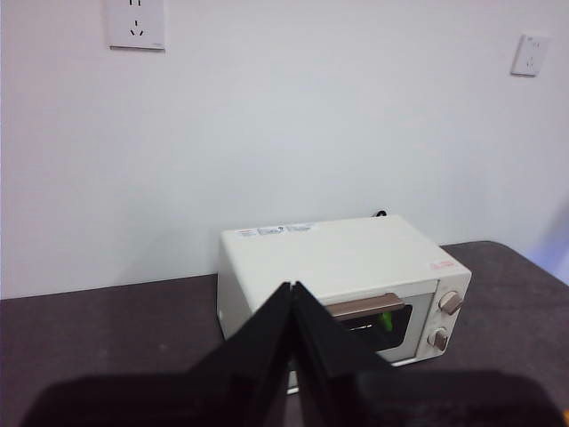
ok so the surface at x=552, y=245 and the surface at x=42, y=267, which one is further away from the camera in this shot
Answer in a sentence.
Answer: Comparing the surface at x=552, y=245 with the surface at x=42, y=267, the object at greater depth is the surface at x=552, y=245.
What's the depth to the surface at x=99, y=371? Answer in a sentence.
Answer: In camera coordinates, the surface at x=99, y=371 has a depth of 64.5 cm.
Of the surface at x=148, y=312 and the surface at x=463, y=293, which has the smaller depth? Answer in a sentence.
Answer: When the surface at x=148, y=312 and the surface at x=463, y=293 are compared by distance to the camera, the closer is the surface at x=463, y=293.
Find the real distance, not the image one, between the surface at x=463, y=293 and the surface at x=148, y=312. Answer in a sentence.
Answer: A string stretched from the surface at x=463, y=293 to the surface at x=148, y=312 would measure 56.7 cm.
